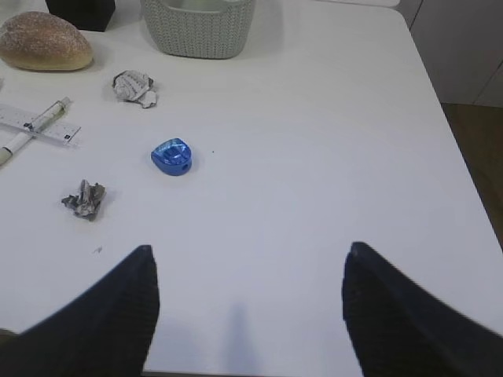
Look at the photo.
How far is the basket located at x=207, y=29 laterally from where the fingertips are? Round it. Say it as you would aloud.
Five centimetres to the left
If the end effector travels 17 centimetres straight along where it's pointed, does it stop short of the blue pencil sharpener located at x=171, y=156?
Yes
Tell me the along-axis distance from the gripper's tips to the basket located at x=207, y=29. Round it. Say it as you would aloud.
Forty-three centimetres
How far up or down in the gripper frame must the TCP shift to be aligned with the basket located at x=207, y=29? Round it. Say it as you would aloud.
Four centimetres up
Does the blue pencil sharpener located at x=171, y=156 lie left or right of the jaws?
Left
